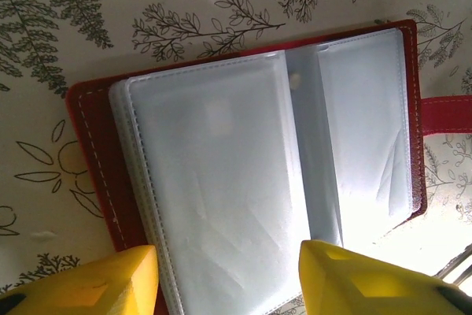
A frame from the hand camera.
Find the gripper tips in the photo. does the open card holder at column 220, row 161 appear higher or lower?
Higher.
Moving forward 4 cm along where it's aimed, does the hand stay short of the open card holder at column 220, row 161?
No.
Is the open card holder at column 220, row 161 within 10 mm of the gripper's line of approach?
No.
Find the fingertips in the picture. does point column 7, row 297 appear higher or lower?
Lower.
